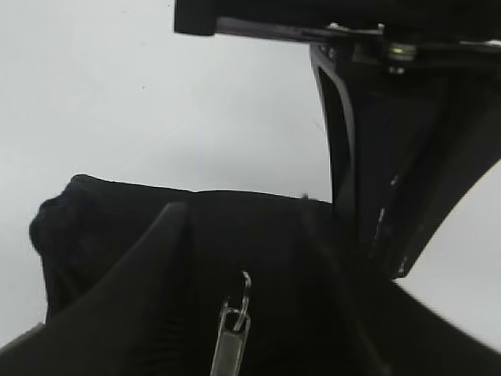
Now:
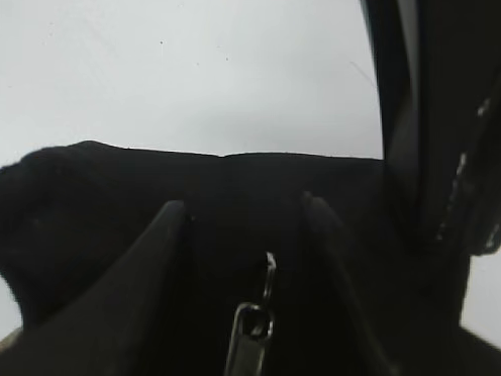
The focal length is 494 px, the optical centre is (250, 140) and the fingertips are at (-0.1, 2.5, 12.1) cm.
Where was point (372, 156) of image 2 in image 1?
[323, 200]
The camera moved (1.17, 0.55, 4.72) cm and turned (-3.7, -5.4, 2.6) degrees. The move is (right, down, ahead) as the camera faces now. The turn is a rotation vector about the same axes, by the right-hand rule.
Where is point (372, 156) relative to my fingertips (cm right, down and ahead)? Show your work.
Match in image 1: (323, 200)
Lens distortion: small
Corrected for the turn = (323, 200) rotated by (3.7, 5.4, -2.6) degrees = (373, 164)
Parallax in y = 164 - 156 = 8 px, too small to triangulate
Estimated depth ≈ 35.2 cm
Right of the camera = (x - centre x) × depth / focal length = (372 - 250) × 35.2 / 494 = 8.7 cm
Down from the camera = (y - centre y) × depth / focal length = (156 - 140) × 35.2 / 494 = 1.1 cm
Offset = (right, down, depth) - fingertips = (8.7, 1.1, 35.2) - (-0.1, 2.5, 12.1) = (8.8, -1.4, 23.1) cm
Would closing now pinch that exact spot? no
